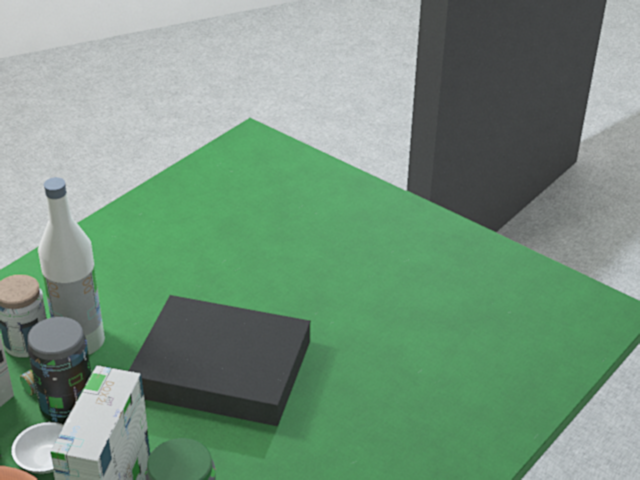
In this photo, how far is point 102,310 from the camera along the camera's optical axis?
6.005 feet

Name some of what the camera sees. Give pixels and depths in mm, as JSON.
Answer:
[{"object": "bottle", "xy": [69, 267], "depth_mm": 1637}]

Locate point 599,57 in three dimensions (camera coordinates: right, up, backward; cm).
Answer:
(94.8, 61.9, -384.9)

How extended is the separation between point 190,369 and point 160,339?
81 mm

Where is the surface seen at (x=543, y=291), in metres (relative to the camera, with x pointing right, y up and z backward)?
(0.371, -0.085, -1.882)

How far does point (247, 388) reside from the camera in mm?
1636

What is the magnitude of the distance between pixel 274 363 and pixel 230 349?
7.3 cm

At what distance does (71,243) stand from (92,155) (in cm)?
176.8

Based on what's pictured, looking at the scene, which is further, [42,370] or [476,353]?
[476,353]

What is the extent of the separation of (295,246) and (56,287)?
1.518 feet

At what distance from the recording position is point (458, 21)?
2.422 metres

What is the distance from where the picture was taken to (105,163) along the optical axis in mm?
3317

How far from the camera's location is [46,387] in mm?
1589

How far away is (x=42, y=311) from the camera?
1.715m

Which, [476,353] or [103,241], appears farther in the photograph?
[103,241]

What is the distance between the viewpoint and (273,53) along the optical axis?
384.0cm

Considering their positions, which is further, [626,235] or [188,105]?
[188,105]

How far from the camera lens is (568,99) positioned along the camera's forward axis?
3096 millimetres
